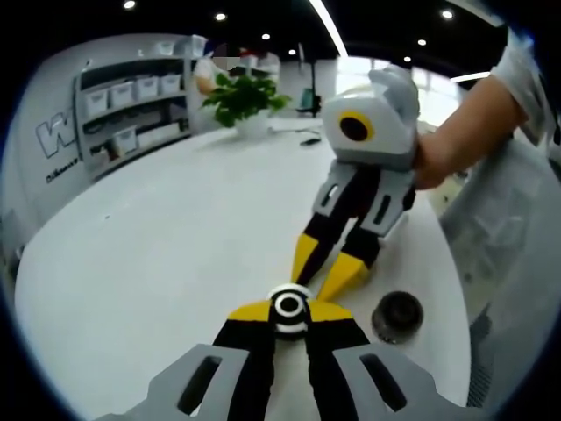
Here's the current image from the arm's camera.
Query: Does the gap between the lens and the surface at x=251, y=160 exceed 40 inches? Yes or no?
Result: No.
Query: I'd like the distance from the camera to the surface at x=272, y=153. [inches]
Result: Approx. 20.2 inches.
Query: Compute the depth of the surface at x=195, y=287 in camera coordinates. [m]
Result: Approx. 0.151 meters.
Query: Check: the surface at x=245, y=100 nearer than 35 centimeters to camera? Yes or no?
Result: No.
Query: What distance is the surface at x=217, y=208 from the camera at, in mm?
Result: Approx. 269 millimeters.
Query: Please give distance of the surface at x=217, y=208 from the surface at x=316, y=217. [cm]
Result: Approx. 16.9 centimeters.
